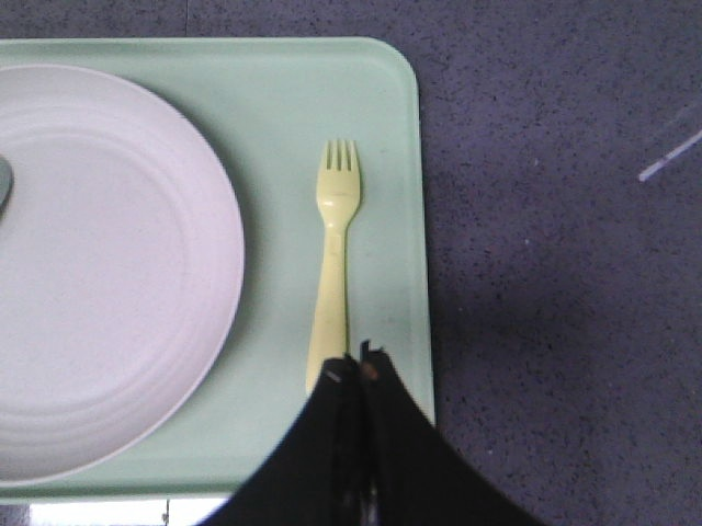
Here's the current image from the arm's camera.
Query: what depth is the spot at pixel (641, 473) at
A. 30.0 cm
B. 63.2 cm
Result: A
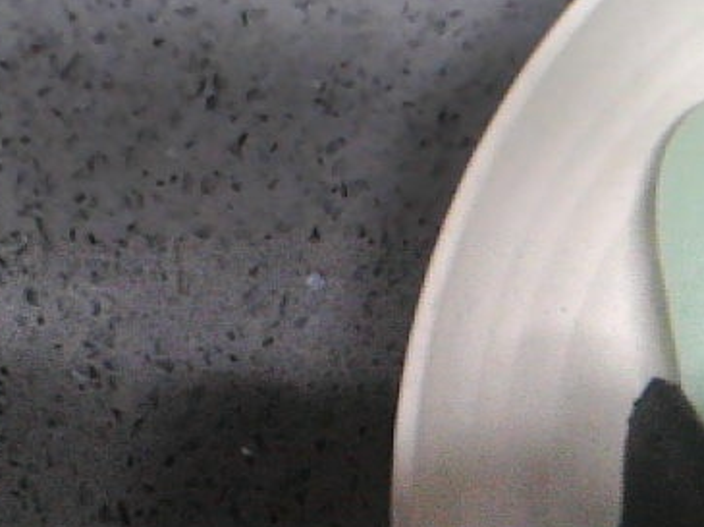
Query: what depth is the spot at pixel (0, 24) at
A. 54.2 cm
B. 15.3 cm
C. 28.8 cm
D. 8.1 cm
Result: B
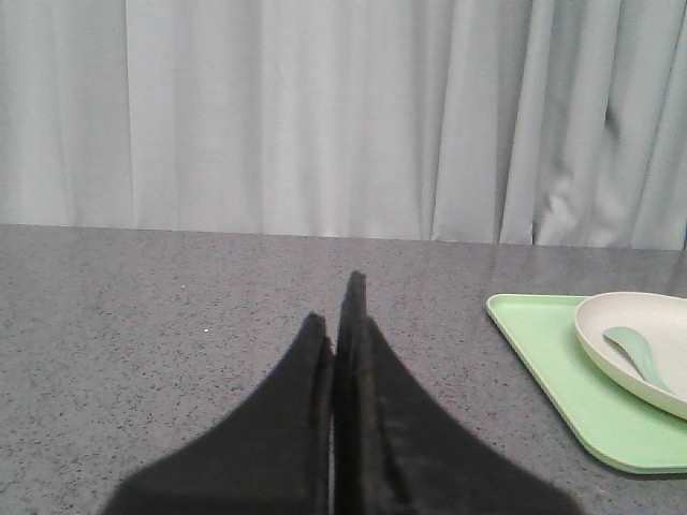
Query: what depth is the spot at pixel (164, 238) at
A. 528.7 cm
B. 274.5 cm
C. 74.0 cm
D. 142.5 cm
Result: C
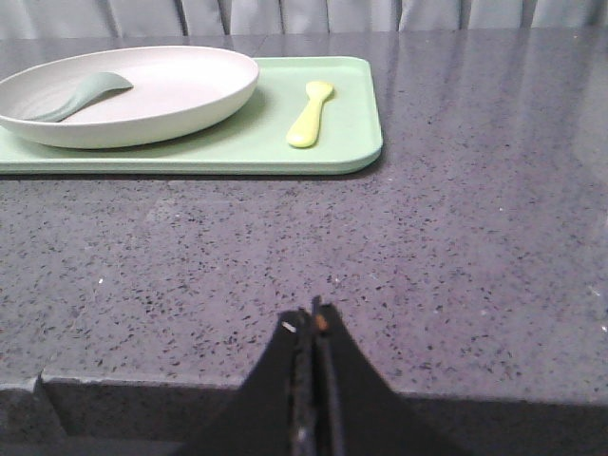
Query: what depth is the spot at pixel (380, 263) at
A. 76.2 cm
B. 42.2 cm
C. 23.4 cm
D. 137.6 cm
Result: C
